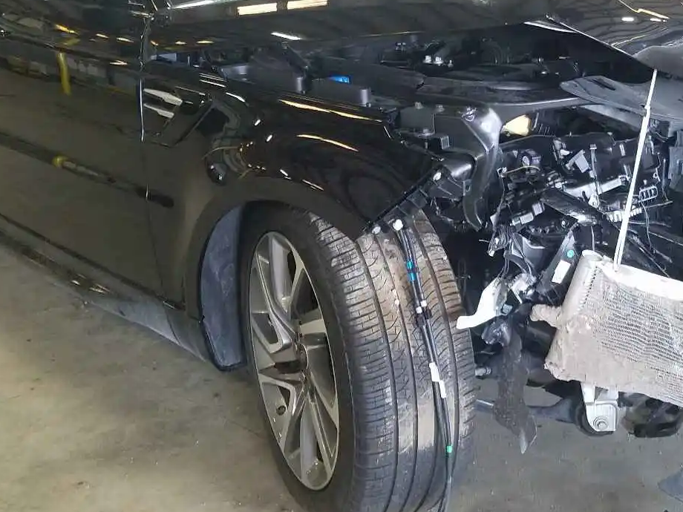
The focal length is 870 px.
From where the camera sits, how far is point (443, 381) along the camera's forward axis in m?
1.80

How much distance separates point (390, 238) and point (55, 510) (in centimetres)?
116

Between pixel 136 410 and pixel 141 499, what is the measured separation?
1.52 feet

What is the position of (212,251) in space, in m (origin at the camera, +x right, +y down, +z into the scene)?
(-0.31, -0.01, 2.14)

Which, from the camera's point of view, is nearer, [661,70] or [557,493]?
[661,70]

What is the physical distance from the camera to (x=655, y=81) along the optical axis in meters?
1.66

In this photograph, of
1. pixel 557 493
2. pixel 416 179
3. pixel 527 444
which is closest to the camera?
pixel 416 179

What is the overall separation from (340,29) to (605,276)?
74cm

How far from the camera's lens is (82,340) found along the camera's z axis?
3.20 m

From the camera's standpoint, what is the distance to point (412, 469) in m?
1.88

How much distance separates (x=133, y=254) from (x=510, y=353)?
111cm

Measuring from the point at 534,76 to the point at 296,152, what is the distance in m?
0.52

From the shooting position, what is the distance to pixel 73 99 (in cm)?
241

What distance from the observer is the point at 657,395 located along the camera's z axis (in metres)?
1.56

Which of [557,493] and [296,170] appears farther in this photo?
[557,493]

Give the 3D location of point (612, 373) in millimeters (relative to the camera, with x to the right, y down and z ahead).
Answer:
(503, 218, 1591)

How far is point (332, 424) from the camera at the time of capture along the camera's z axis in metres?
1.98

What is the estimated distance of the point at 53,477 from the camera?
2.42m

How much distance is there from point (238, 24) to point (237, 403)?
1.25 meters

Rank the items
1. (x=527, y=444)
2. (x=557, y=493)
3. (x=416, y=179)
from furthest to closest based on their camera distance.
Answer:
1. (x=557, y=493)
2. (x=527, y=444)
3. (x=416, y=179)

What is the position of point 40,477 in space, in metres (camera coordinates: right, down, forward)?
(-0.79, 0.58, 2.42)

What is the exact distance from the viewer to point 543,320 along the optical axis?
169 centimetres

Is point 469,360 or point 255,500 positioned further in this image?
point 255,500
